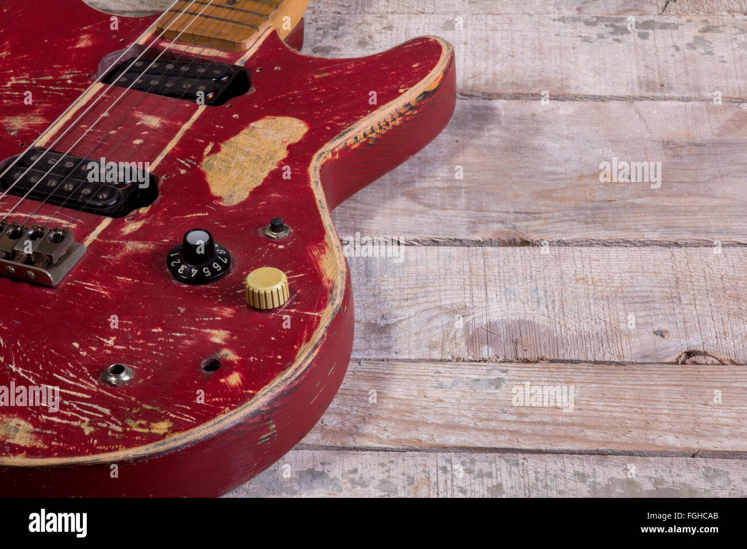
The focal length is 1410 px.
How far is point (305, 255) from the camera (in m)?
0.576
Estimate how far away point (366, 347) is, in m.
0.617
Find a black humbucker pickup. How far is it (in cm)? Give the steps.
Position in the image: (181, 79)
Opposite edges: (108, 74), (247, 85)
Span in the image = sqrt((247 - 108)^2 + (85 - 74)^2) = 139 px
Actual span: about 6.5 cm
Depth = focal length * actual span / span in the image = 1410 * 6.5 / 139 = 65.9 cm
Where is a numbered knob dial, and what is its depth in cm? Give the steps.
Position in the image: (199, 258)
Opposite edges: (166, 261), (230, 255)
Span in the image = sqrt((230 - 166)^2 + (261 - 255)^2) = 64 px
Actual span: about 2.5 cm
Depth = focal length * actual span / span in the image = 1410 * 2.5 / 64 = 55.1 cm
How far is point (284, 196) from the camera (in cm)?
60.3
